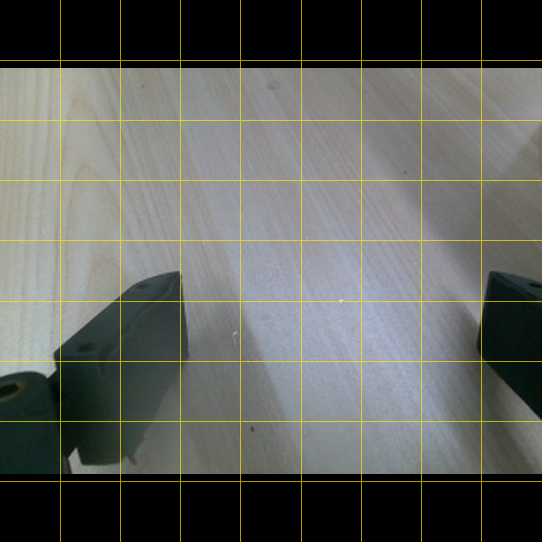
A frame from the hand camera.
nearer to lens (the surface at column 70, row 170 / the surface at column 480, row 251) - The surface at column 480, row 251.
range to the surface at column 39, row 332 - 11 centimeters.
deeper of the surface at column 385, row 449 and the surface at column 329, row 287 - The surface at column 329, row 287.
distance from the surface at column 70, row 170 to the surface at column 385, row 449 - 14 centimeters.
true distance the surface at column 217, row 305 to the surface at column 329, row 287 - 3 centimeters.
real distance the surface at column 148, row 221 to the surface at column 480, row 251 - 11 centimeters.
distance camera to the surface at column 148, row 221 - 13 centimeters.
